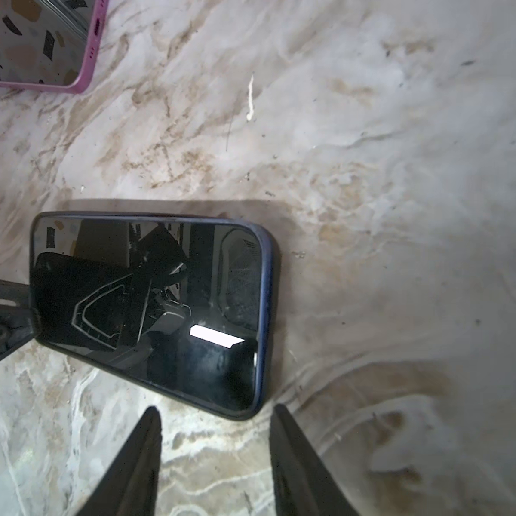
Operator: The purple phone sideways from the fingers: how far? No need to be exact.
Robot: left by 11 centimeters
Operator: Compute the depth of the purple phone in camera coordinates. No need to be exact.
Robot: 19 centimeters
